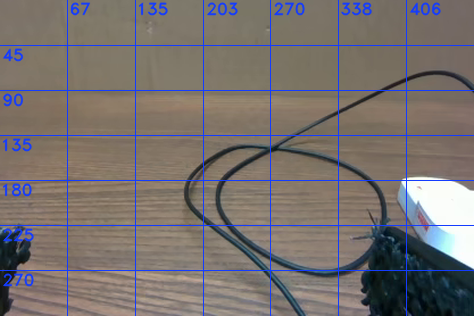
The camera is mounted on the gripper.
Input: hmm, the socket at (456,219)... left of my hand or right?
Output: Right.
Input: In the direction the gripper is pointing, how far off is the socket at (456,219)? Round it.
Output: 15 cm.
